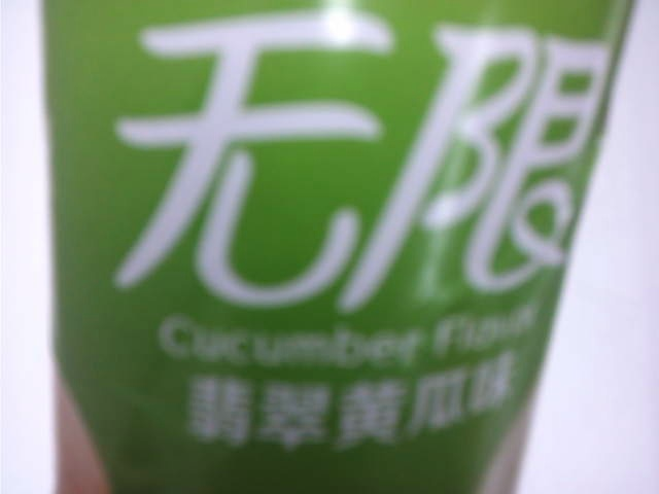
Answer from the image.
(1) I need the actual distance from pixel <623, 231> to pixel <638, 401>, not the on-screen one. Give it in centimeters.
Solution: It comes to 8.5 cm.
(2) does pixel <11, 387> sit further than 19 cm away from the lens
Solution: yes
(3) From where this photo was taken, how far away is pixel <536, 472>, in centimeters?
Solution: Depth: 22.9 cm.
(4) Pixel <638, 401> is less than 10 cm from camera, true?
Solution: no
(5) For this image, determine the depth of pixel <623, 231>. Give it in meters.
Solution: 0.241 m.
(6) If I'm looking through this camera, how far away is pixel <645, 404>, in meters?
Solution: Looks like 0.231 m.
